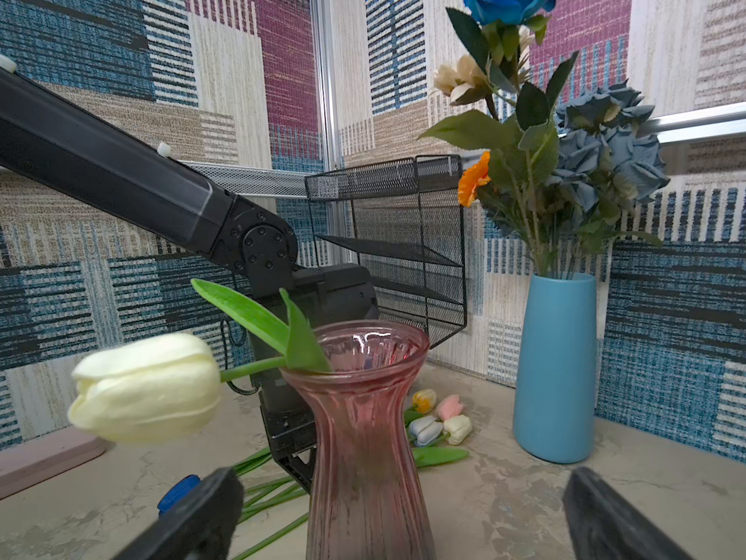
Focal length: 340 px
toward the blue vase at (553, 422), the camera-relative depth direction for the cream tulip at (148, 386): farther
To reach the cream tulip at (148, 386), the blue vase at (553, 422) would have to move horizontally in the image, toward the left.
